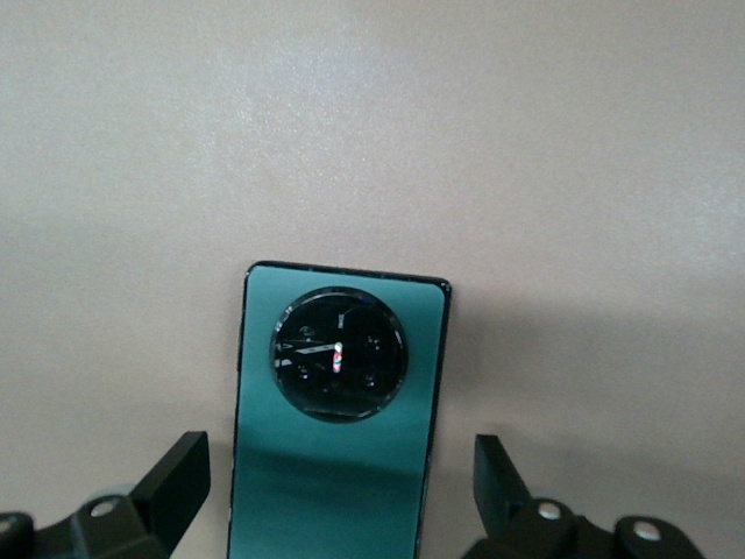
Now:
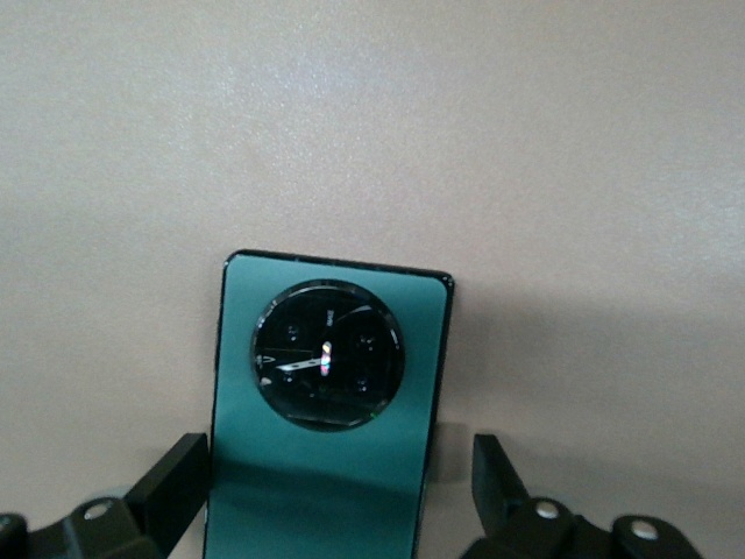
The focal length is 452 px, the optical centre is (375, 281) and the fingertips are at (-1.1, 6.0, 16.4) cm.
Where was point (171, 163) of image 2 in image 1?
[197, 184]
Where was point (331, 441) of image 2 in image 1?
[343, 431]
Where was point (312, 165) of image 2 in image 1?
[322, 185]
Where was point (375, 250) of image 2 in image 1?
[380, 260]
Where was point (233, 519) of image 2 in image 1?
[253, 504]
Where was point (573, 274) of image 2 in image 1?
[559, 278]
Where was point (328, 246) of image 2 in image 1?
[338, 256]
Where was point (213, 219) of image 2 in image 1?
[234, 233]
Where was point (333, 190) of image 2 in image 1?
[341, 206]
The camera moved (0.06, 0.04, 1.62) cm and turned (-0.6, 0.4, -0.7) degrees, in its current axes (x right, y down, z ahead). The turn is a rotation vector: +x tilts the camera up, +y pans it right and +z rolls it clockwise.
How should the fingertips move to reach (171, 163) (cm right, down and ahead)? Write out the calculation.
Same point in image 1: (197, 184)
Lens distortion: small
With the camera's turn undone = (197, 184) rotated by (0.6, -0.4, 0.7) degrees = (194, 177)
Shift in x = 194 - 171 = 23 px
Pixels from centre = 194 - 375 = -181 px
Depth = (focal length * move right - pixels from centre * move ahead) / shift = (452 * 0.06 - (-181) * 1.62) / 23 = (27.12 - (-293.22)) / 23 = 320.34 / 23 = 13.9 cm
Right of the camera = (x - centre x) * depth / focal length = (171 - 375) * 13.9 / 452 = -6.3 cm
Down from the camera = (y - centre y) * depth / focal length = (163 - 281) * 13.9 / 452 = -3.6 cm
From the fingertips = (right, down, depth) - fingertips = (-6.3, -3.6, 13.9) - (-1.1, 6.0, 16.4) = (-5.2, -9.6, -2.5) cm
Is that point where the fingertips would close? no
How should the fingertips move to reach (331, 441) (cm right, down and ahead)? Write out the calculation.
Same point in image 1: (343, 431)
Lens distortion: small
With the camera's turn undone = (343, 431) rotated by (0.6, -0.4, 0.7) degrees = (338, 425)
Shift in y = 425 - 441 = -16 px
Pixels from centre = 425 - 281 = 144 px
Depth = (focal length * move down - pixels from centre * move ahead) / shift = (452 * 0.04 - 144 * 1.62) / (-16) = (18.08 - 233.28) / (-16) = -215.2 / (-16) = 13.4 cm
Right of the camera = (x - centre x) * depth / focal length = (331 - 375) * 13.4 / 452 = -1.3 cm
Down from the camera = (y - centre y) * depth / focal length = (441 - 281) * 13.4 / 452 = 4.7 cm
From the fingertips = (right, down, depth) - fingertips = (-1.3, 4.7, 13.4) - (-1.1, 6.0, 16.4) = (-0.2, -1.3, -3.0) cm
Is that point where the fingertips would close? maybe
